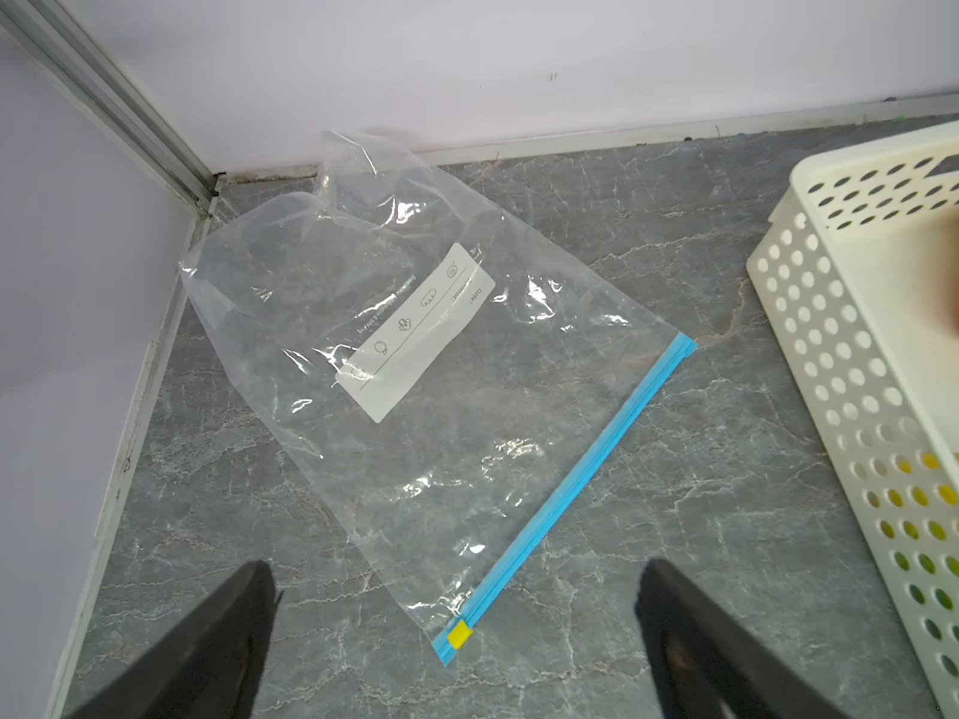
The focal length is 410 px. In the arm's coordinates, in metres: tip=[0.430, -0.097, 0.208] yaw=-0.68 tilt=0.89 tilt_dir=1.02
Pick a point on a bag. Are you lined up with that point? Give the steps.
Bag: at (443, 364)
Going straight down, the gripper lands at: (493, 557)
Gap right in the picture: about -0.033 m
Gap up in the picture: about 0.131 m
Picture right, in the arm's axes = (cos(yaw), sin(yaw)) = (cos(-0.68), sin(-0.68)) = (0.778, -0.629)
Picture up, in the arm's axes = (-sin(yaw), cos(yaw)) = (0.629, 0.778)
Move = gap right * picture right + gap up * picture up = -0.033 * (0.778, -0.629) + 0.131 * (0.629, 0.778) = (0.057, 0.123) m
Goal = tip + move = (0.430, -0.097) + (0.057, 0.123) = (0.487, 0.026) m
Length of the move = sqrt(0.057^2 + 0.123^2) = 0.136 m
Lined up (within 0.02 m)? 0.136 >= 0.02, so no
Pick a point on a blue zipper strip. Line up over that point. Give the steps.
Blue zipper strip: at (683, 346)
Going straight down, the gripper lands at: (493, 557)
Gap right in the picture: about 0.145 m
Gap up in the picture: about 0.131 m
Picture right, in the arm's axes = (cos(yaw), sin(yaw)) = (cos(-0.68), sin(-0.68)) = (0.778, -0.629)
Picture up, in the arm's axes = (-sin(yaw), cos(yaw)) = (0.629, 0.778)
Move = gap right * picture right + gap up * picture up = 0.145 * (0.778, -0.629) + 0.131 * (0.629, 0.778) = (0.195, 0.011) m
Goal = tip + move = (0.430, -0.097) + (0.195, 0.011) = (0.625, -0.086) m
Length of the move = sqrt(0.195^2 + 0.011^2) = 0.195 m
Lined up to begin with (within 0.02 m)? 0.195 >= 0.02, so no
